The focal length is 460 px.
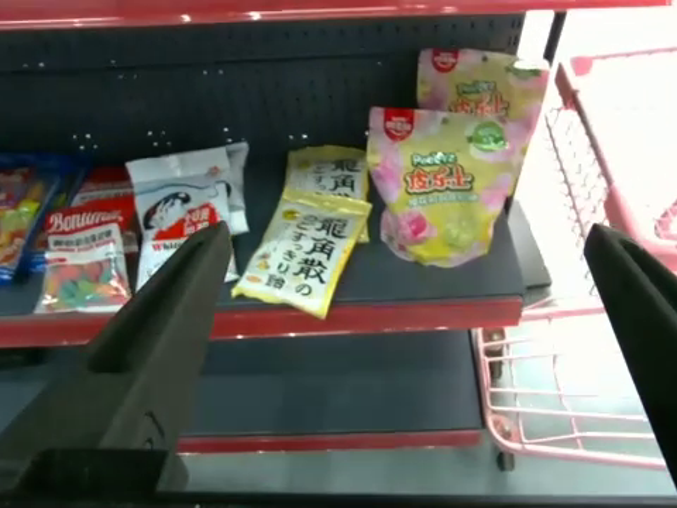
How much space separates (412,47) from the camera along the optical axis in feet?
2.02

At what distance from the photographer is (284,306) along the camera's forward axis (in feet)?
1.94

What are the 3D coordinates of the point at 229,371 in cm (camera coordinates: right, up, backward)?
(-22.1, -24.1, -96.4)

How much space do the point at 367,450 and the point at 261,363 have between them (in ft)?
0.91

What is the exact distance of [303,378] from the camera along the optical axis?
0.94 m

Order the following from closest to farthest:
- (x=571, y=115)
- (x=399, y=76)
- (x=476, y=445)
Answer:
(x=571, y=115), (x=399, y=76), (x=476, y=445)

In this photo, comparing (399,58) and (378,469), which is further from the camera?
(378,469)

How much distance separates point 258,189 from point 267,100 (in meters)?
0.13

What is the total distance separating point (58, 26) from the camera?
0.959 feet

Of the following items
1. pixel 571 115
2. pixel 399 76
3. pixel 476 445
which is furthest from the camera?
pixel 476 445

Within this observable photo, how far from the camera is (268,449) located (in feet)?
2.95

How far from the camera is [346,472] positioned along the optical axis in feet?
3.01

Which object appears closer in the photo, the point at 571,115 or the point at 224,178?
the point at 571,115

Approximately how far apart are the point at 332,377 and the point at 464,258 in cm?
43.9

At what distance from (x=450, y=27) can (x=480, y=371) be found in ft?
2.07

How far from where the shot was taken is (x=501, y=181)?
515 millimetres

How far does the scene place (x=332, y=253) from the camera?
0.61 m

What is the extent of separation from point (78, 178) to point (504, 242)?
25.80 inches

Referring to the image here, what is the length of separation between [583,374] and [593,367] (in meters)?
0.03

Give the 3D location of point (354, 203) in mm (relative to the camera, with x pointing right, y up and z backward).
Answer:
(24, 70, -660)

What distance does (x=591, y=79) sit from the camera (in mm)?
522

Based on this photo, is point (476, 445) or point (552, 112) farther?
point (476, 445)

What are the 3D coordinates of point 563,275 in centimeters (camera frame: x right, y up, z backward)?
(57.7, -5.7, -115.6)
